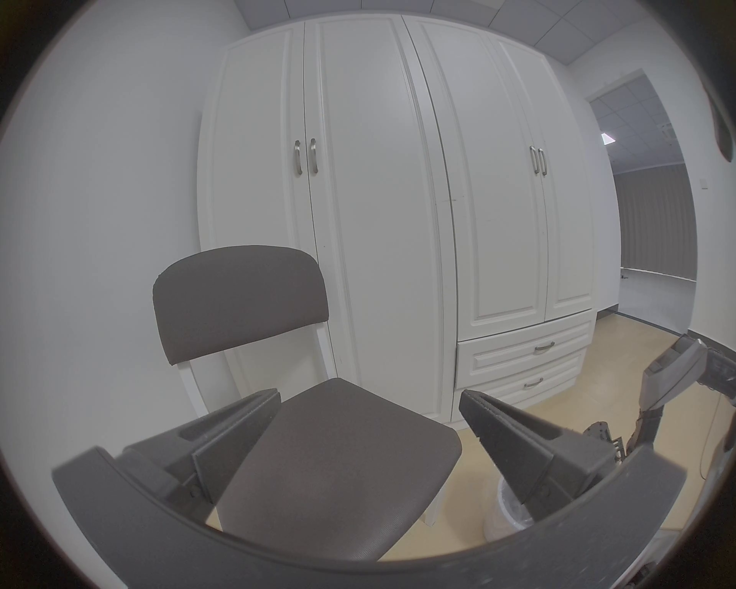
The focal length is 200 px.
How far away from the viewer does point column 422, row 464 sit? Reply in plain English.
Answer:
The z-distance from the camera to point column 422, row 464 is 23.9 centimeters.
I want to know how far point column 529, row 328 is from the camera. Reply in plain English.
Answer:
Relative to the camera, point column 529, row 328 sits at a depth of 60.0 centimeters.
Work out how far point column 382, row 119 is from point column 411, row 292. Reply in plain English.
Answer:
The 3D distance between point column 382, row 119 and point column 411, row 292 comes to 52.6 centimeters.
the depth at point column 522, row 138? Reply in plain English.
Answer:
Point column 522, row 138 is at a depth of 47.4 centimeters.
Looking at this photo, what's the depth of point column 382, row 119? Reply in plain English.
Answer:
From the look of it, point column 382, row 119 is 46.7 centimeters from the camera.
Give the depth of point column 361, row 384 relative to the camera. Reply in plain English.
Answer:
Point column 361, row 384 has a depth from the camera of 63.1 centimeters.
